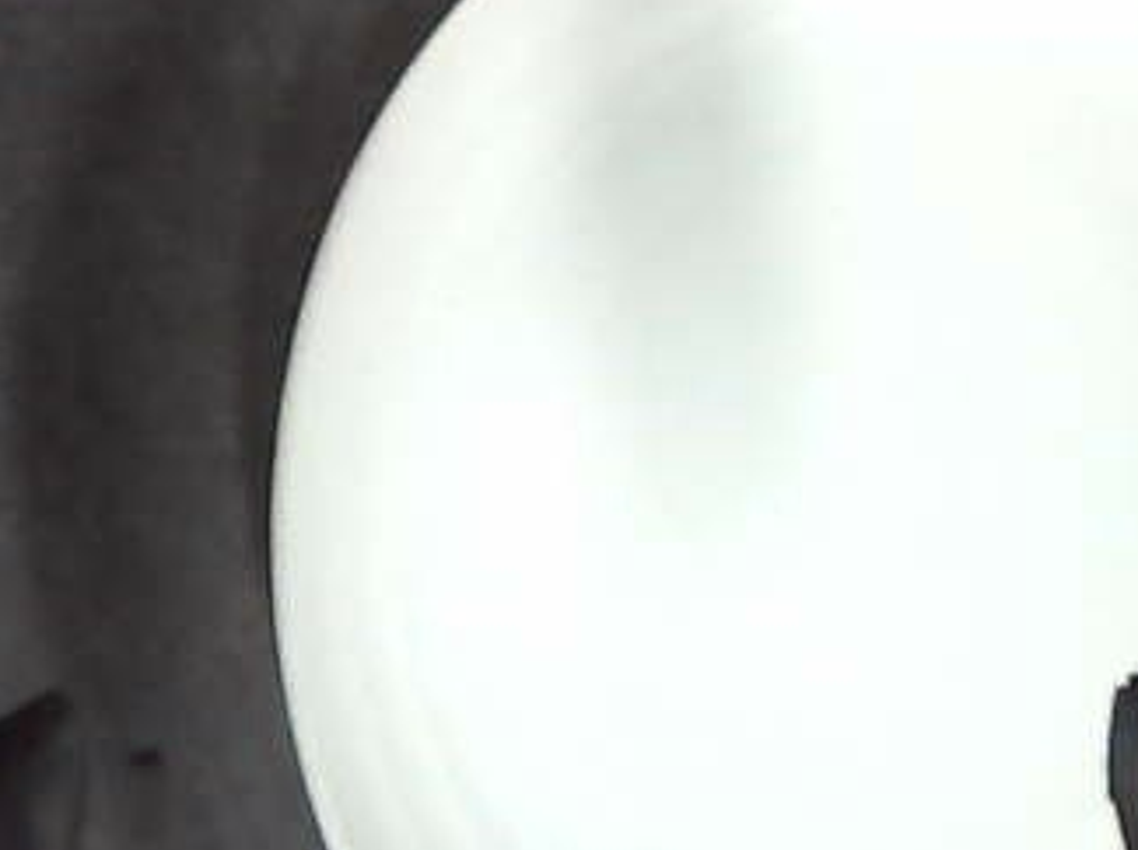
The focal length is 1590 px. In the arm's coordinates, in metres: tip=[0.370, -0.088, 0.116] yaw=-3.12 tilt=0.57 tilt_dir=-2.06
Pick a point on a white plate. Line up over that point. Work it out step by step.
White plate: pixel (940, 267)
Spot straight below the gripper: (418, 667)
Offset right in the picture ≈ 0.081 m
Offset up in the picture ≈ 0.057 m
Picture right, in the arm's axes = (cos(yaw), sin(yaw)) = (cos(-3.12), sin(-3.12)) = (-1.000, -0.022)
Picture up, in the arm's axes = (-sin(yaw), cos(yaw)) = (0.022, -1.000)
Move = offset right × picture right + offset up × picture up = 0.081 × (-1.000, -0.022) + 0.057 × (0.022, -1.000) = (-0.080, -0.059) m
Goal = tip + move = (0.370, -0.088) + (-0.080, -0.059) = (0.290, -0.147) m
Length of the move = √((-0.080)² + (-0.059)²) = 0.099 m
Lined up before the move (within 0.02 m)? 0.099 ≥ 0.02, so no
